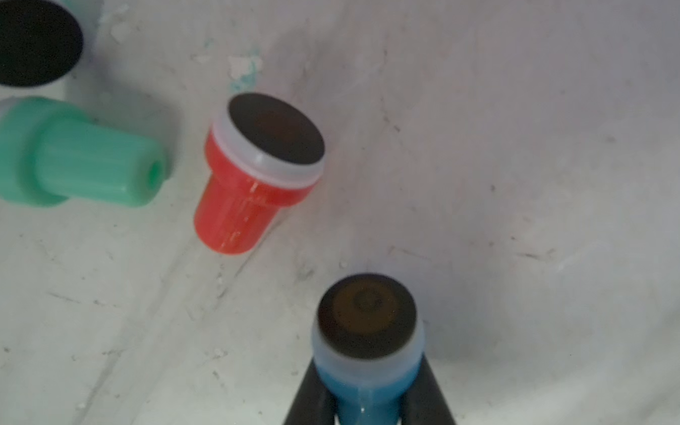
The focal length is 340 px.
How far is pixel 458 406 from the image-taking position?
0.352 ft

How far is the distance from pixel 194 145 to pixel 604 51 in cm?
10.7

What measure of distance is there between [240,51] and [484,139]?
6.6 centimetres

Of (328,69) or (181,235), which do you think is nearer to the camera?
(328,69)

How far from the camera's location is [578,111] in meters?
0.07

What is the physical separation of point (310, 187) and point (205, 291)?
56mm

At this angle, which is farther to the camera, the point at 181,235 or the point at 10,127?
the point at 181,235

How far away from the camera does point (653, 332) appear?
0.287 feet

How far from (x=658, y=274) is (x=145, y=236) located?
0.474 ft

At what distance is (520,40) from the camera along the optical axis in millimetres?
72

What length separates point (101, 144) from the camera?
0.283ft

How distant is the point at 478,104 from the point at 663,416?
0.10 metres

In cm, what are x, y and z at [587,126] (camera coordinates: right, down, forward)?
(6.0, -1.9, 7.5)

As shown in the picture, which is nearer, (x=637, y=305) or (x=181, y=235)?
(x=637, y=305)

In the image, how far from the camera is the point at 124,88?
3.83 inches

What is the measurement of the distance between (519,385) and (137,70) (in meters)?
0.14

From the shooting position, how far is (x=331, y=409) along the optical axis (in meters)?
0.08

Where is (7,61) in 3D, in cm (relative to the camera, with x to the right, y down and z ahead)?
(-7.8, -3.4, 8.3)

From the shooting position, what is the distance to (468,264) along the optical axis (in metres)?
0.09

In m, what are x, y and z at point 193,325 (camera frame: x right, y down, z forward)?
(-0.047, 0.033, 0.119)

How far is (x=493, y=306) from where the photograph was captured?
0.10m
